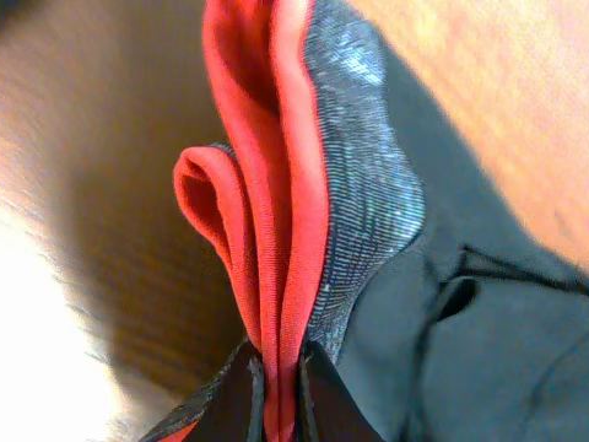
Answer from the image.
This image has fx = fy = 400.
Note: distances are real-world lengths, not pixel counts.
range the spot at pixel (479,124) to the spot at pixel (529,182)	6.6 centimeters
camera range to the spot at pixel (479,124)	26.9 centimeters
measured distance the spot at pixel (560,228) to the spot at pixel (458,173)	12.0 centimeters
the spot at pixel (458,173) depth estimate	26.1 centimeters
